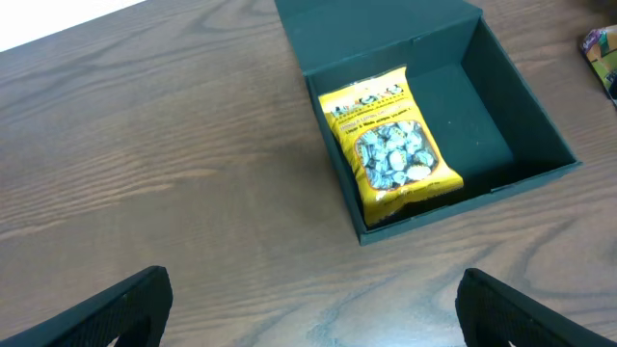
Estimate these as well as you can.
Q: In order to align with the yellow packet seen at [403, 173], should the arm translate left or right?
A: right
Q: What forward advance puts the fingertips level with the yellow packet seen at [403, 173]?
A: around 231 mm
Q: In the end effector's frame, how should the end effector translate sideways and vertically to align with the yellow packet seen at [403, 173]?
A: right by 99 mm, then down by 75 mm
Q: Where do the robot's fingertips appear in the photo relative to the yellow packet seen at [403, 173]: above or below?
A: below
